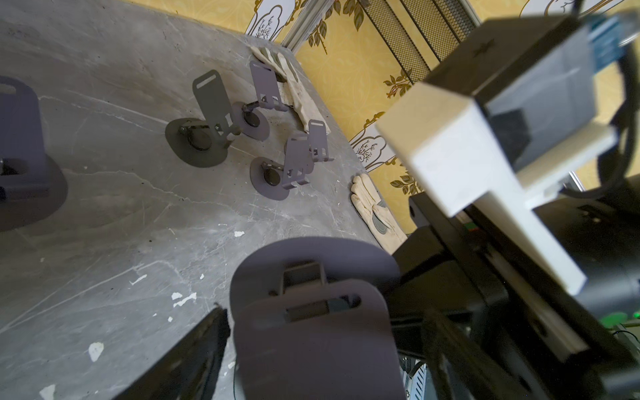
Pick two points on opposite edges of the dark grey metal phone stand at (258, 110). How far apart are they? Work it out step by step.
Real size ≈ 12.2 cm
Endpoints: (248, 135), (274, 72)
Apparent size = √((274 - 248)² + (135 - 72)²) = 68 px
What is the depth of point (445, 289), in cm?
9.9
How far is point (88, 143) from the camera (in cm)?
24.5
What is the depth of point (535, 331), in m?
0.086
